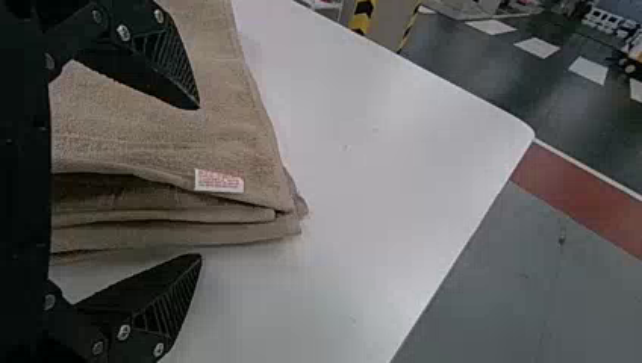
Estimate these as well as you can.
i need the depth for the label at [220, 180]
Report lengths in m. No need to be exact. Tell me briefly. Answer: The label at [220, 180] sits 0.2 m from the camera.
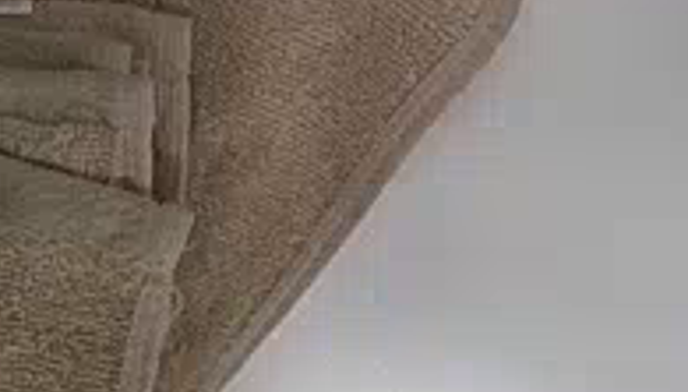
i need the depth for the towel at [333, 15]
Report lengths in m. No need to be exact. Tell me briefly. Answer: The towel at [333, 15] sits 0.2 m from the camera.
